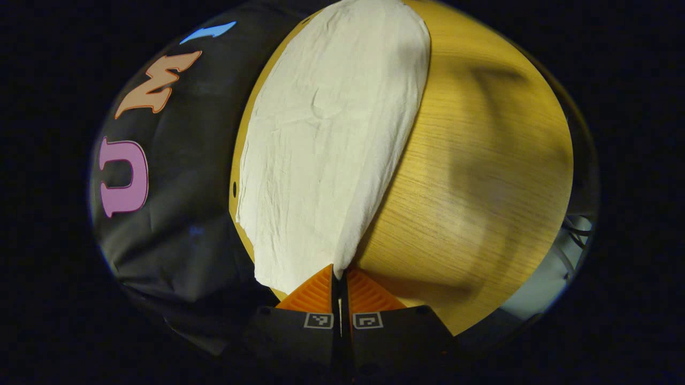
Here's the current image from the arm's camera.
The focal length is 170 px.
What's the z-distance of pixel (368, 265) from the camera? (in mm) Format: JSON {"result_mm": 124}
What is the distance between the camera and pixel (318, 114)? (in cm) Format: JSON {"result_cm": 16.1}
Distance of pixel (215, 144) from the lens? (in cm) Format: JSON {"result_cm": 48.1}
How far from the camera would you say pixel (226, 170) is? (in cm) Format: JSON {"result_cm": 55.6}
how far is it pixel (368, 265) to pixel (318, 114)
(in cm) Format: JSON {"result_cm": 17.1}
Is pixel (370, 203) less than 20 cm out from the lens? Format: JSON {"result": true}
